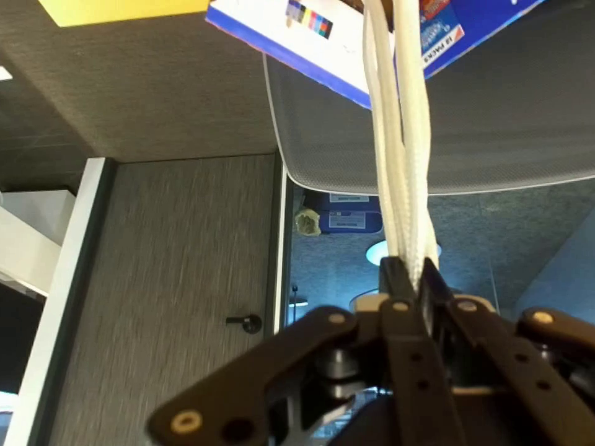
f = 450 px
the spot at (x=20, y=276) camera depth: 240 centimetres
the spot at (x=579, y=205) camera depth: 290 centimetres
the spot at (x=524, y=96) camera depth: 57 centimetres
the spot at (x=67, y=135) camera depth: 244 centimetres
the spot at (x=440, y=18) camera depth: 36 centimetres
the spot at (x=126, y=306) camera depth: 224 centimetres
